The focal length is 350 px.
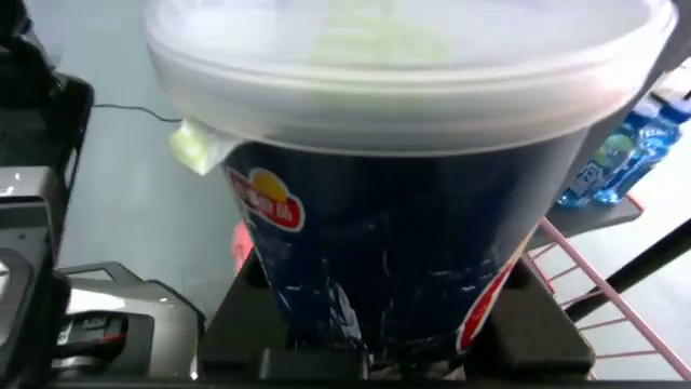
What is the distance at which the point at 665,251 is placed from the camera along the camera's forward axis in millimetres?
528

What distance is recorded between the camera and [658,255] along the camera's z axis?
1.772ft

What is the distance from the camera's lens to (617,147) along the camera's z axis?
0.541 m
